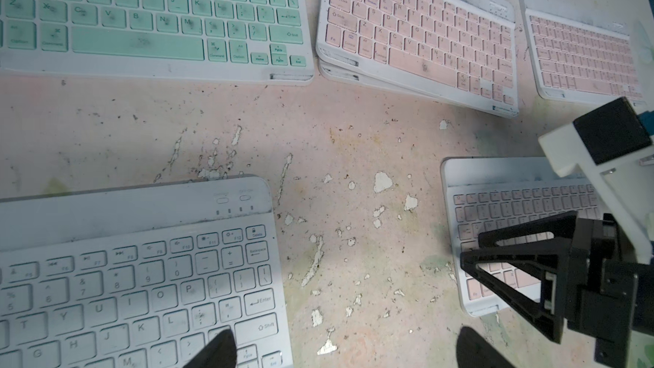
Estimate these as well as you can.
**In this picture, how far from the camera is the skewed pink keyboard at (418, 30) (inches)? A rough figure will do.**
10 inches

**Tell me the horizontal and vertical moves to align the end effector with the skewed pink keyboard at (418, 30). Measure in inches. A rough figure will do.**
3 inches to the right and 4 inches up

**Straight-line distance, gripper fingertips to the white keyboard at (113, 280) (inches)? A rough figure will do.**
7 inches

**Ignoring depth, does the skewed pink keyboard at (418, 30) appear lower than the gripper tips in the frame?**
no

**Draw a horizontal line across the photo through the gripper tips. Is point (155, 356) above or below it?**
below

